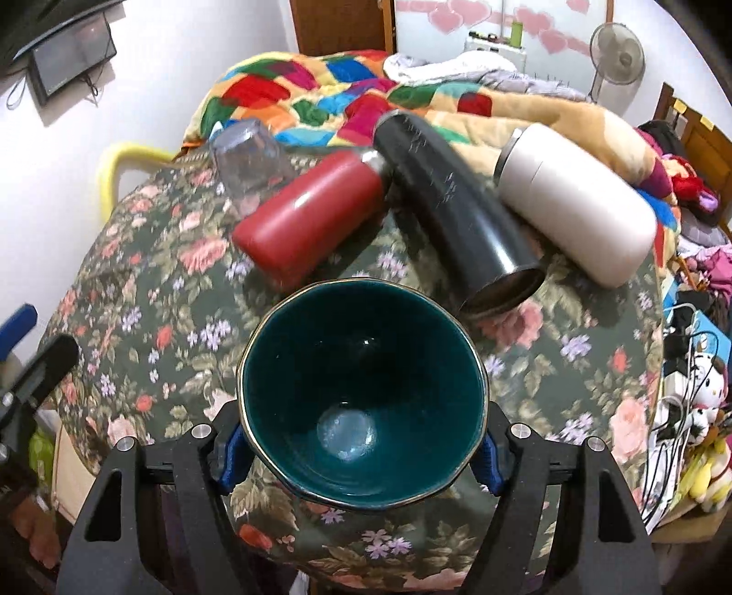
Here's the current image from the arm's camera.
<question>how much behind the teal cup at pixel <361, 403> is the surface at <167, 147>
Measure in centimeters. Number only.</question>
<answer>91.2</answer>
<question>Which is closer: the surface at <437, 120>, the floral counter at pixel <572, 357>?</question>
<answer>floral counter at pixel <572, 357></answer>
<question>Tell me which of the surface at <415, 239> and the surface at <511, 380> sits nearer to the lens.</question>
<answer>surface at <511, 380></answer>
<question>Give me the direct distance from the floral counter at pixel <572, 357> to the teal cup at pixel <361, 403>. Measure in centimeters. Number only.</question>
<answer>15.0</answer>
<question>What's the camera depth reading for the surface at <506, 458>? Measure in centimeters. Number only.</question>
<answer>6.3</answer>
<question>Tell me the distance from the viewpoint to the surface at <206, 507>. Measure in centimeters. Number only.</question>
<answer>4.4</answer>
